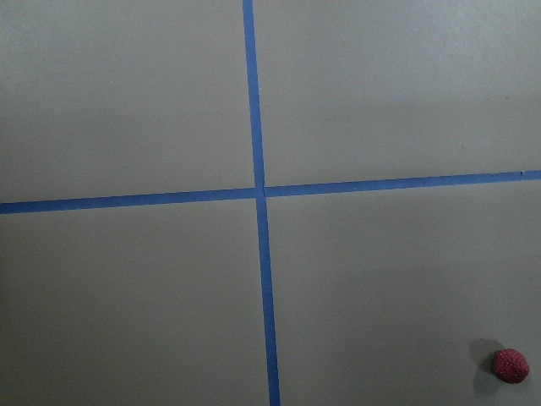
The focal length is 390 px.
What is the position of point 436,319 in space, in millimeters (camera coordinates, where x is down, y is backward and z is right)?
(111, -382, 161)

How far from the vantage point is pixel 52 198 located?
14.22 inches

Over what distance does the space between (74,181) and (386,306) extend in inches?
12.47

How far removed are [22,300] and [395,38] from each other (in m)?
0.433

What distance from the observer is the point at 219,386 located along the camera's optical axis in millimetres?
363

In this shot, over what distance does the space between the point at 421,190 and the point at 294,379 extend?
0.717ft

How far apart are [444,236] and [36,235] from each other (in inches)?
15.18

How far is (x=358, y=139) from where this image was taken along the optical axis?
1.263 ft

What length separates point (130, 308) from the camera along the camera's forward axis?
0.362 meters

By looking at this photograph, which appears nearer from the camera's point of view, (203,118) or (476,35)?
(203,118)

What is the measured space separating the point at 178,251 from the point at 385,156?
22.0 centimetres

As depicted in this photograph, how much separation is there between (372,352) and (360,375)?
0.079 feet

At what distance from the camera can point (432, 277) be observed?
1.259 ft

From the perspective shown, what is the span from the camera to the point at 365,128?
0.386m

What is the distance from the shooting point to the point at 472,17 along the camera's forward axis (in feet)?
1.312

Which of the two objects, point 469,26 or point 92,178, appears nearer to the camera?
point 92,178

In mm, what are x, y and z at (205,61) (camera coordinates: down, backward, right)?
(-138, -378, -62)

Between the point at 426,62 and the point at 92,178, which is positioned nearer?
the point at 92,178

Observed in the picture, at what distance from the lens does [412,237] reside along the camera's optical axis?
384 mm

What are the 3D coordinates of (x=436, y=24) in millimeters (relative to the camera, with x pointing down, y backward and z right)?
(-183, -397, 168)

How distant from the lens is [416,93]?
392 millimetres
